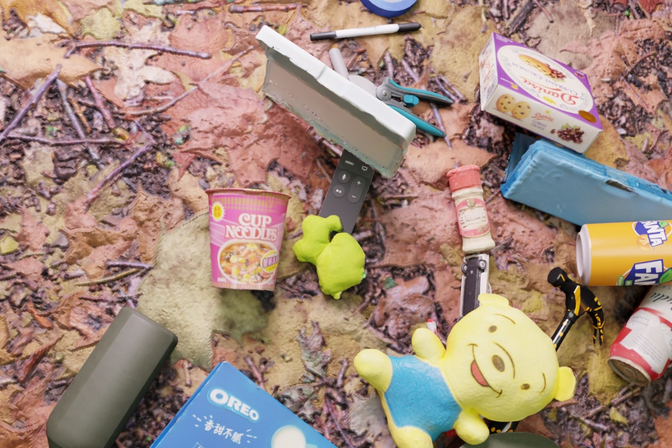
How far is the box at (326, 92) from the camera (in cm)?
72.4
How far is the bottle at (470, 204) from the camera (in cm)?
80.6
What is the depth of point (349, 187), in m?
0.783
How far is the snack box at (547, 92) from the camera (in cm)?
81.1
